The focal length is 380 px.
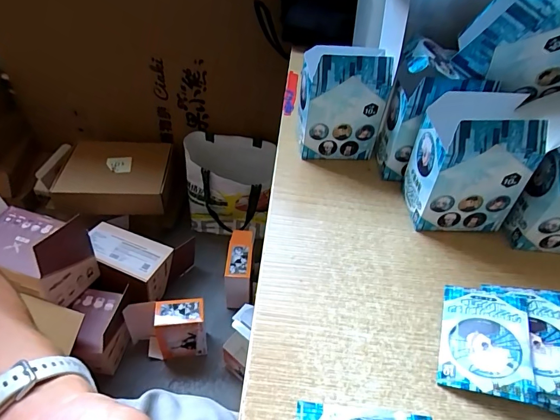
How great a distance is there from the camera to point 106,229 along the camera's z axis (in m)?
1.17

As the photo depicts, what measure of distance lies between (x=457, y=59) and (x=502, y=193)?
144 mm

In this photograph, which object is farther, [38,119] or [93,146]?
[38,119]

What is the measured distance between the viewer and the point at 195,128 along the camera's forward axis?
1.35m

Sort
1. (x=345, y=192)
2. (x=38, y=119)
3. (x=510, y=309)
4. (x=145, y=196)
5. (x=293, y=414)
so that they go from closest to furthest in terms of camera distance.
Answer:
(x=293, y=414) < (x=510, y=309) < (x=345, y=192) < (x=145, y=196) < (x=38, y=119)

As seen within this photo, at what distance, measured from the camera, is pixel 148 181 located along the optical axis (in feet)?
3.98

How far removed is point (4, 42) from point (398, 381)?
1.72 m

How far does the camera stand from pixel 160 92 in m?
1.35

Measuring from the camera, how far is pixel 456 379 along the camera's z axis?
1.017 feet

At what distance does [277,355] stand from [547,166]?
12.50 inches

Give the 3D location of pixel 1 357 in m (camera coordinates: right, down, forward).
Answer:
(-0.182, 0.096, 0.247)

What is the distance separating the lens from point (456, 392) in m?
0.31

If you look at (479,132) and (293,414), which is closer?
(293,414)

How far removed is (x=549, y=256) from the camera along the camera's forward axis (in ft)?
1.37

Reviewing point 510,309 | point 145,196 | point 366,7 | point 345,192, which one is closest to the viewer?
point 510,309

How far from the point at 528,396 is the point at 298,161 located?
34.3 cm

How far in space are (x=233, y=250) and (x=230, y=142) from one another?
1.291ft

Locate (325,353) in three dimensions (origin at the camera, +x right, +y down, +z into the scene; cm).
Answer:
(3.9, 12.3, 32.4)

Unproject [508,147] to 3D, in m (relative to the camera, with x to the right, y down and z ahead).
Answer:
(0.211, -0.058, 0.351)

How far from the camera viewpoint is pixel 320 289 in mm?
369

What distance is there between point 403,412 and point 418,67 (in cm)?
32.7

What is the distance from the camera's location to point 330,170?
504mm

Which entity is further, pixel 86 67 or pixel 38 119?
pixel 38 119
